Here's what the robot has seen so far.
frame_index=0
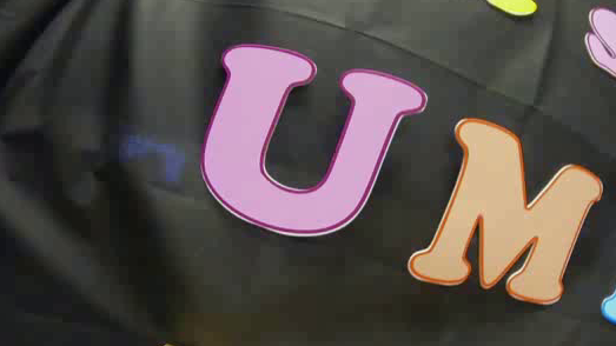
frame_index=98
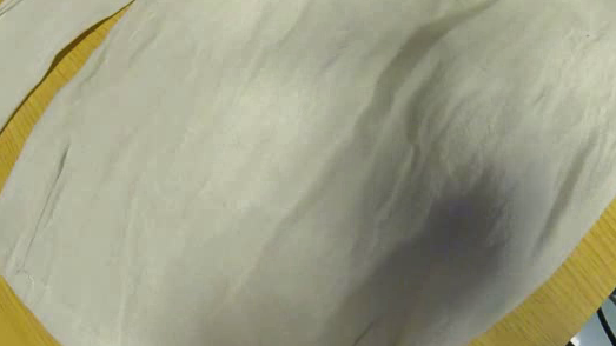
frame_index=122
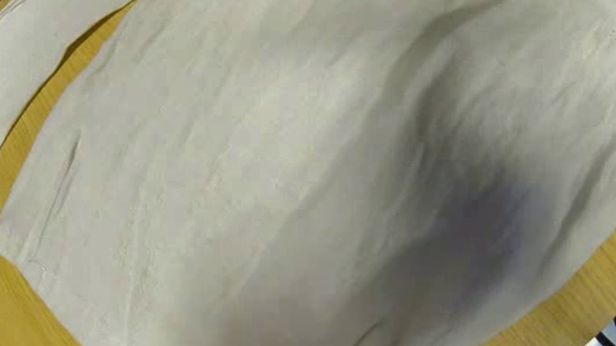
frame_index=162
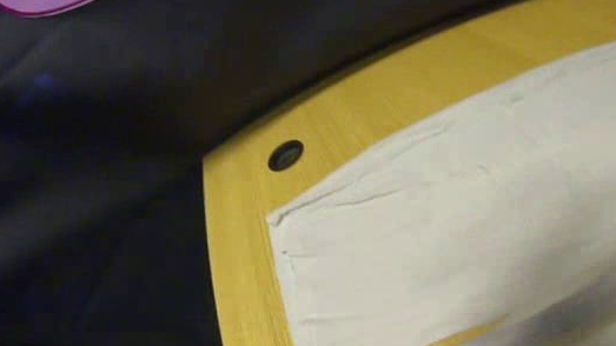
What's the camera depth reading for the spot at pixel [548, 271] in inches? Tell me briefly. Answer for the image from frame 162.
Close to 8.5 inches.

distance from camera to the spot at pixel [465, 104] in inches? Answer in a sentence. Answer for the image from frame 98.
It's roughly 5.1 inches from the lens.

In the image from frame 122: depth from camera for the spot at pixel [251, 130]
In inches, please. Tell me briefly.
5.4 inches from the camera.

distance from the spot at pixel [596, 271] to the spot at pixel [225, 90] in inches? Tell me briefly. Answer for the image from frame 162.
Estimated: 17.6 inches.

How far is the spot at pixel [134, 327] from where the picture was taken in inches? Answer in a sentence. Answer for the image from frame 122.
It's 5.2 inches away.

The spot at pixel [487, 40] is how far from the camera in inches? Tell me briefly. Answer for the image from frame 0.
21.2 inches, roughly.

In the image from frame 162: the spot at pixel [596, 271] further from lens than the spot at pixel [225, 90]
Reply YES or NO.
NO

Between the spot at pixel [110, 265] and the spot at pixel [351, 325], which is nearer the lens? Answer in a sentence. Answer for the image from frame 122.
The spot at pixel [351, 325] is closest.

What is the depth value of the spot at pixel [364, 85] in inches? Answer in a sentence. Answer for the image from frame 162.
I'd estimate 19.1 inches.

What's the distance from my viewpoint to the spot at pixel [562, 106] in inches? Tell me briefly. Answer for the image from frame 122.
4.5 inches or so.

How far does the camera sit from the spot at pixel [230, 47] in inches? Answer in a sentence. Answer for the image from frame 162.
It's roughly 16.6 inches from the lens.

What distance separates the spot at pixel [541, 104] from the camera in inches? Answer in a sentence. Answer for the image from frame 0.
It's 20.8 inches away.

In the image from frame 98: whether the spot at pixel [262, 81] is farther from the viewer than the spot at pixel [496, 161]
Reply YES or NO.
YES

